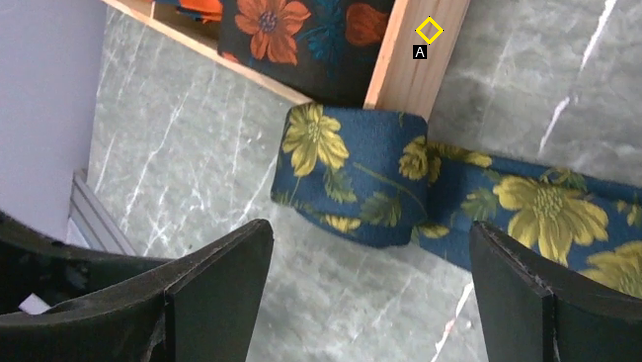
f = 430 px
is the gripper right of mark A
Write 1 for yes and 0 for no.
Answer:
0
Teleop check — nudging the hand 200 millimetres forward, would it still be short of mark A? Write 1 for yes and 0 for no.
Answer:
0
